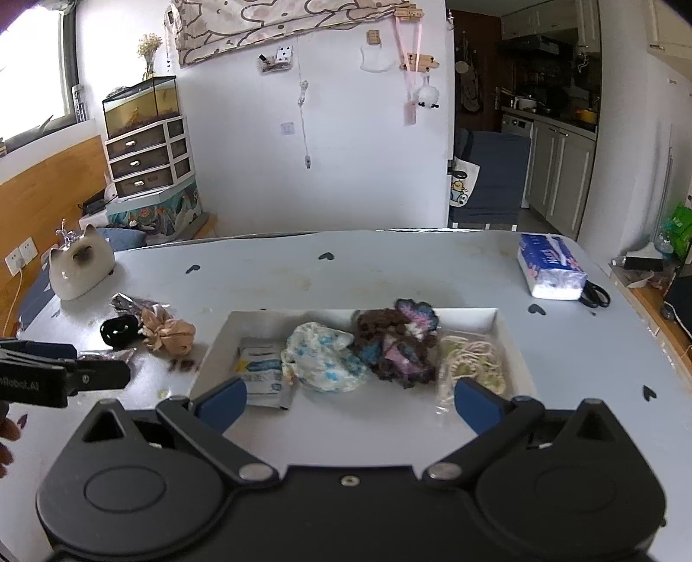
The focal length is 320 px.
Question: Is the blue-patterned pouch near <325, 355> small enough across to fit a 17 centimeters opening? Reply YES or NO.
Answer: YES

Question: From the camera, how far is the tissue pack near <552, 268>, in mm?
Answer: 402 millimeters

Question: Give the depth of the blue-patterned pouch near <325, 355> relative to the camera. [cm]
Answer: 31.2 centimeters

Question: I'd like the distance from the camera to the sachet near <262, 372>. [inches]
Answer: 13.4 inches

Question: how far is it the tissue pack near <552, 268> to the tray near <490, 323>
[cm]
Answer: 15.4 centimeters

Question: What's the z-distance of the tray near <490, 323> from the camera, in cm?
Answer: 35.4 centimeters

